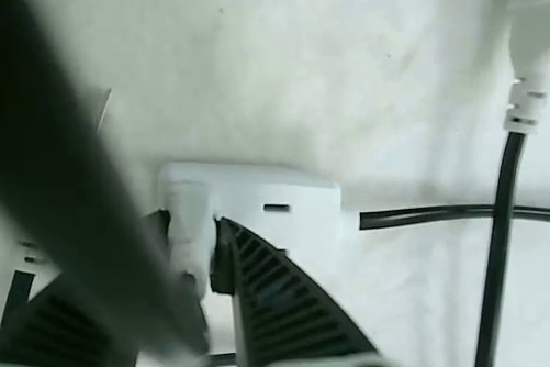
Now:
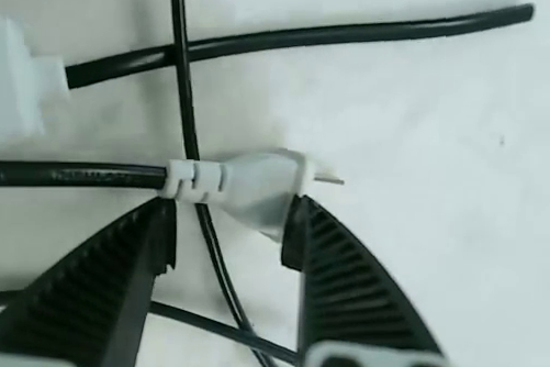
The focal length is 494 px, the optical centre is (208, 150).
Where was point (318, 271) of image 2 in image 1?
on the gripper
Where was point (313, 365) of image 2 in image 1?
on the gripper
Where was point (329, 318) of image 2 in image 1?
on the gripper
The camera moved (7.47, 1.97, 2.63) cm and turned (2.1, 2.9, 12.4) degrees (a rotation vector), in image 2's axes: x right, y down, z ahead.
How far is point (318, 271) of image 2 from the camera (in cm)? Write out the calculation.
Match in image 1: it moves with the camera, so can't triangulate
Depth ≈ 10.2 cm
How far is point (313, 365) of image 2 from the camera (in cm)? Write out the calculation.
Match in image 1: it moves with the camera, so can't triangulate
Depth ≈ 7.6 cm
